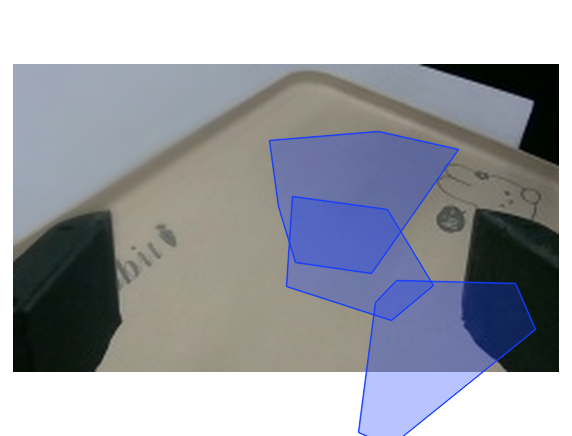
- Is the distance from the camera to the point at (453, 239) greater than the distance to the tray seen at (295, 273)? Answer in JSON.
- {"result": true}
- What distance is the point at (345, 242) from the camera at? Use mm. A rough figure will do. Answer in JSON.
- {"result_mm": 311}
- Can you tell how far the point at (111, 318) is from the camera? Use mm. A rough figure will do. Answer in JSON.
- {"result_mm": 86}
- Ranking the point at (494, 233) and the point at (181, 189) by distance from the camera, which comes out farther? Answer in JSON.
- {"result": "point at (181, 189)"}
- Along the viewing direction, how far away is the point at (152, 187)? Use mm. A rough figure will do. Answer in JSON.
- {"result_mm": 316}
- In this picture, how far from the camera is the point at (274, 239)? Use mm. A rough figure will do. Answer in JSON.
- {"result_mm": 301}
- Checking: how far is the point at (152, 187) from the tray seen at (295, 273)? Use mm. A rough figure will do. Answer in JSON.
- {"result_mm": 110}
